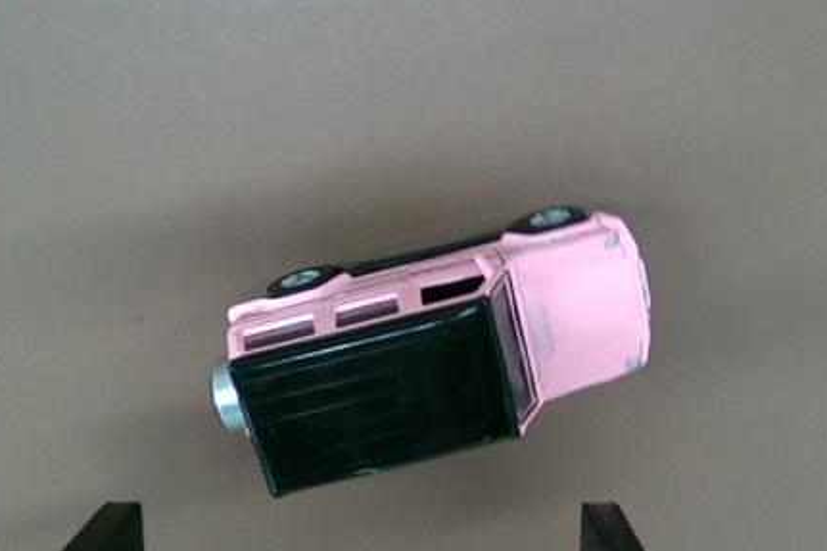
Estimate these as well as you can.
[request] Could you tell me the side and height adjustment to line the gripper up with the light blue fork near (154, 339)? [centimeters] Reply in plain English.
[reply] I can't find the light blue fork in this picture.
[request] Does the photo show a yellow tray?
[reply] no
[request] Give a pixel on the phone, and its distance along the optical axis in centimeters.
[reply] I can't spot any phone.
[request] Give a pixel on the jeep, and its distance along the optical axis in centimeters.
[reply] (570, 315), 21.5 centimetres
